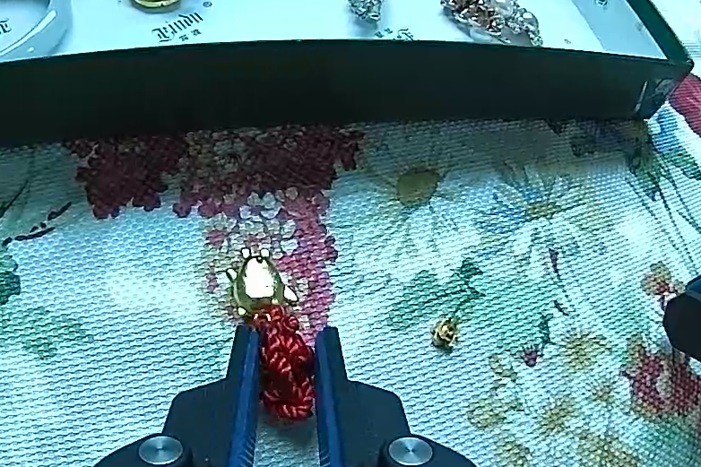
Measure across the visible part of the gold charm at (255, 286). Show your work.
Physical size ≈ 1.4 cm
Edge pixels: (232, 304), (278, 270)
Size in pixels = √((278 - 232)² + (304 - 270)²) = 57 px
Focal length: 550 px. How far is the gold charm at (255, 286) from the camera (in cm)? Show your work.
Distance = focal length · physical size / size in pixels = 550 · 1.4 / 57 = 13.5 cm
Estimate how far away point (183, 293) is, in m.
0.136
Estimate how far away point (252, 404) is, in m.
0.096
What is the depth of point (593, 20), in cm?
21.3
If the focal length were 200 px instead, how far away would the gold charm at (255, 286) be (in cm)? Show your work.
Distance = focal length · physical size / size in pixels = 200 · 1.4 / 57 = 4.9 cm
